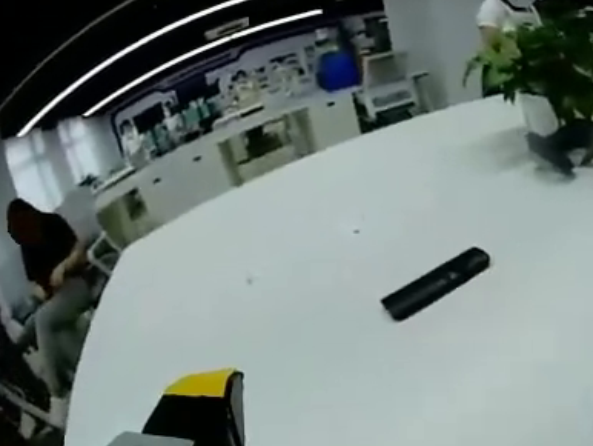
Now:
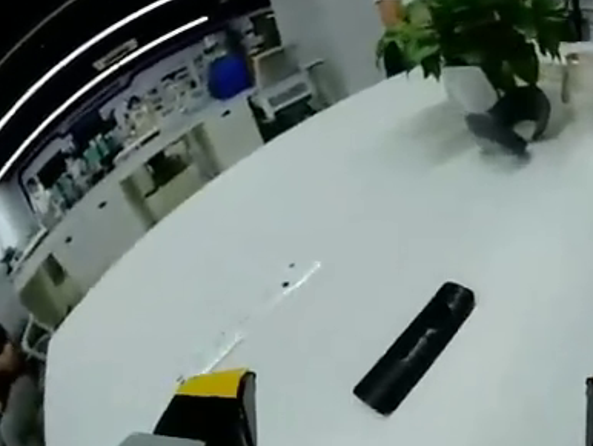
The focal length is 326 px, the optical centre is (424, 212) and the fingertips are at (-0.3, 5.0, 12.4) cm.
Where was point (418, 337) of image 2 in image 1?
[440, 278]
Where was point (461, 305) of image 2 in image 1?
[479, 264]
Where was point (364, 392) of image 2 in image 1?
[389, 304]
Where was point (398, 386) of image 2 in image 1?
[416, 305]
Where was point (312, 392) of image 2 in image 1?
[348, 300]
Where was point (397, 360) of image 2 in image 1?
[420, 287]
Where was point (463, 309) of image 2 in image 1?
[479, 266]
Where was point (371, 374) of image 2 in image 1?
[397, 293]
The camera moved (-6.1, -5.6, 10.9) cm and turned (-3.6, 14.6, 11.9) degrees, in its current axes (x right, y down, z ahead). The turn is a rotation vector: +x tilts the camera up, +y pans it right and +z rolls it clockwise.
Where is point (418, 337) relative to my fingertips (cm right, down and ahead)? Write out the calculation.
In image 1: (440, 278)
Lens distortion: too large to triangulate
Depth by eye ≈ 28.2 cm
Right of the camera ≈ -0.6 cm
Down from the camera ≈ 11.4 cm
From the fingertips = (right, down, depth) - fingertips = (-0.6, 11.4, 28.2) - (-0.3, 5.0, 12.4) = (-0.3, 6.4, 15.8) cm
Between the fingers? no
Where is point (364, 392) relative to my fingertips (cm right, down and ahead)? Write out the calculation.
In image 1: (389, 304)
Lens distortion: too large to triangulate
Depth by eye ≈ 24.8 cm
Right of the camera ≈ -5.2 cm
Down from the camera ≈ 15.6 cm
From the fingertips = (right, down, depth) - fingertips = (-5.2, 15.6, 24.8) - (-0.3, 5.0, 12.4) = (-4.9, 10.6, 12.4) cm
Between the fingers? no
